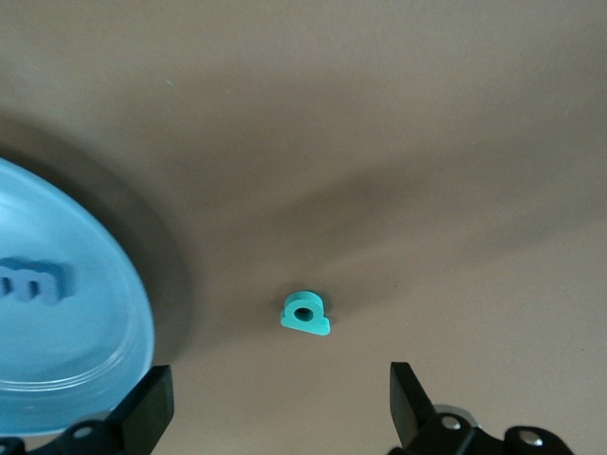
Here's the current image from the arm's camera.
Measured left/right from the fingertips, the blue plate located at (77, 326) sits 130mm to the left.
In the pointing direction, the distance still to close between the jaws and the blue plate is 59mm.
